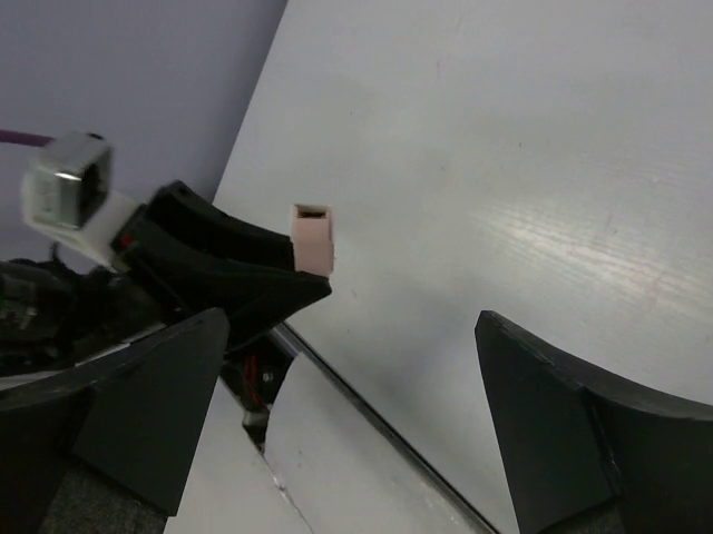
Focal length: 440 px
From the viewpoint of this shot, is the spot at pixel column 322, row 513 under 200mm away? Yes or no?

No

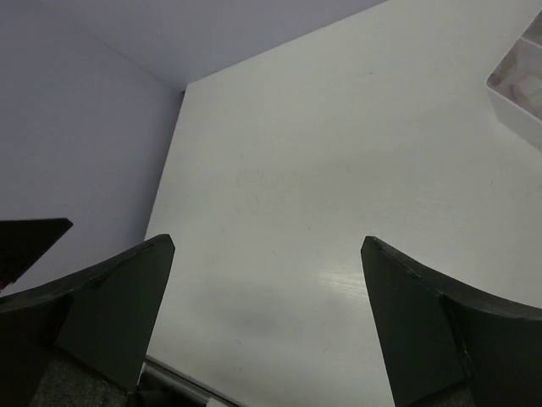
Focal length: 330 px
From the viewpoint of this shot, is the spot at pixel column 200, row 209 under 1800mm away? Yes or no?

Yes

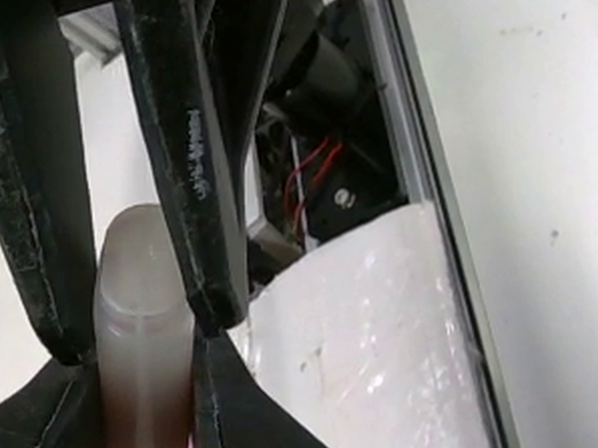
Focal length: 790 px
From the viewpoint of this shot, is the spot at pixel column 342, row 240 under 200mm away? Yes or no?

No

